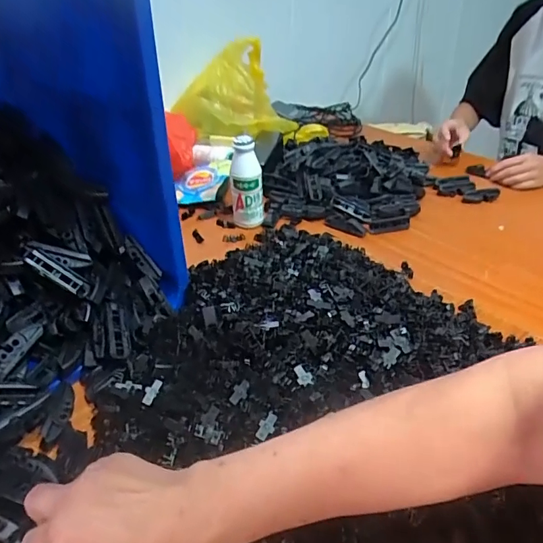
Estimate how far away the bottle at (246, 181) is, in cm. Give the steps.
Endpoints: (244, 134), (248, 228)
Real size ≈ 15.1 cm
Size in the image = √((248 − 244)² + (228 − 134)²) = 94 px
Focal length ≈ 460 px
Distance = focal length × real size ÷ size in the image = 460 × 15.1 ÷ 94 = 73.9 cm
